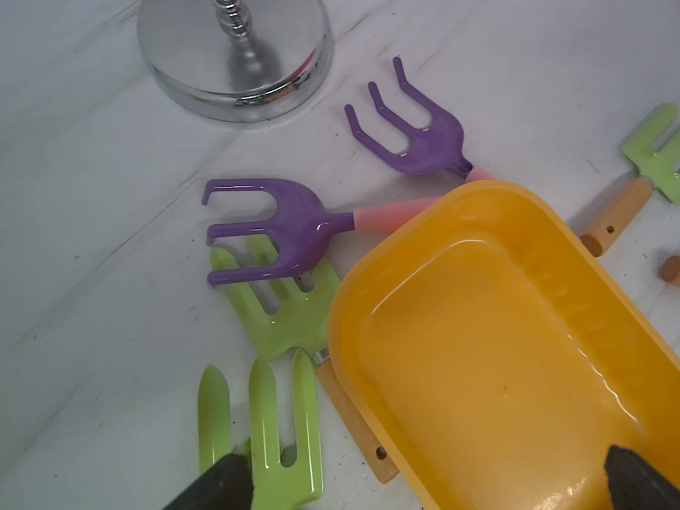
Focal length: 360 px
Q1. In this image, which is closer: point (287, 67) or point (195, 505)?
A1. point (195, 505)

Q2. How far does the camera sit from point (459, 368) in centimetres? Leave out the unit.
A2. 24.6

Q3. Which of these is closer to the viewer: point (670, 149) or point (507, 428)?
A3. point (507, 428)

